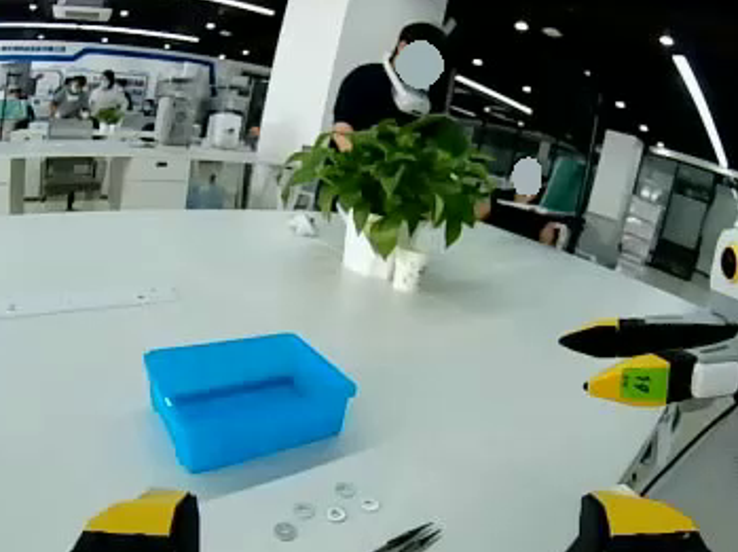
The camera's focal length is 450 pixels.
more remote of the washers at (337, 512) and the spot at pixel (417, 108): the spot at pixel (417, 108)
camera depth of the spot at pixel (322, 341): 0.59 m
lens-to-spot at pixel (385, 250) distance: 0.80 m
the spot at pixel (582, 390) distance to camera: 0.57 m
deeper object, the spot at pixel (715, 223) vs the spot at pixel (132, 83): the spot at pixel (132, 83)
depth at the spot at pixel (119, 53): 4.79 m
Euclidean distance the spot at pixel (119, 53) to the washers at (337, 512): 6.43 m
